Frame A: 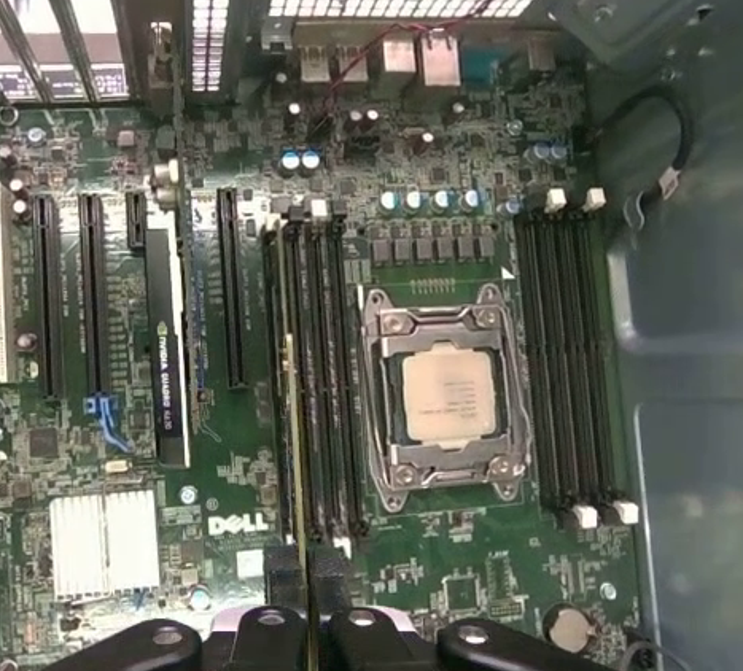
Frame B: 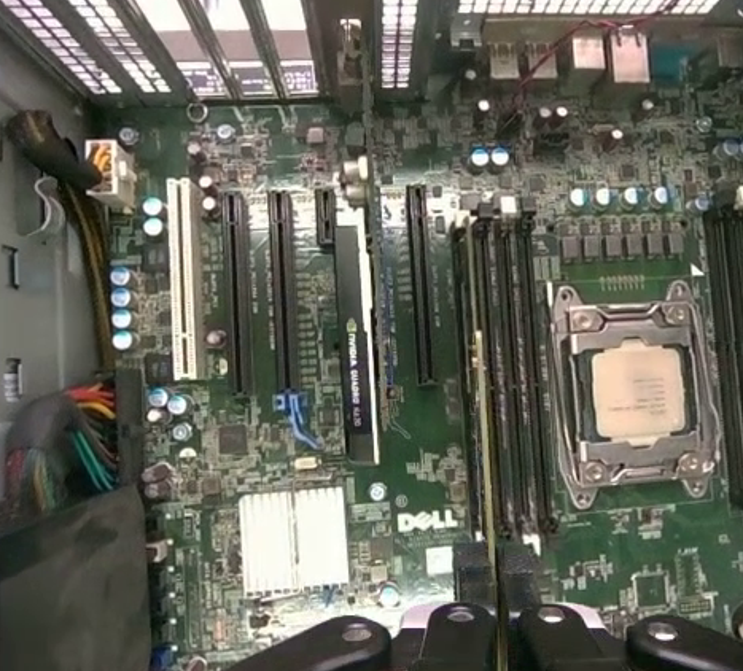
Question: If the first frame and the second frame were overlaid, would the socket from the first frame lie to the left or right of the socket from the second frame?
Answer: Left

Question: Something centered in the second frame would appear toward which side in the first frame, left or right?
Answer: Left

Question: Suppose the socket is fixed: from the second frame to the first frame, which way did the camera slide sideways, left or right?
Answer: Right

